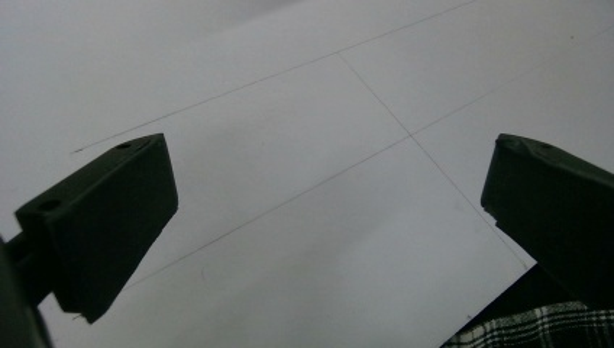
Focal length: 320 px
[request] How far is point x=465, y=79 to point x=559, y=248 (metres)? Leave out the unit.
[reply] 0.219
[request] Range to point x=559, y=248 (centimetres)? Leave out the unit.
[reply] 7.0
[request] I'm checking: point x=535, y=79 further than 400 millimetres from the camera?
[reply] No
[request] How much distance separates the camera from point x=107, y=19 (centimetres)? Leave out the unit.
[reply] 24.6
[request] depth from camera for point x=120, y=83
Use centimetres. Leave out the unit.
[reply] 21.8
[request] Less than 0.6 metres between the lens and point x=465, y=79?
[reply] Yes
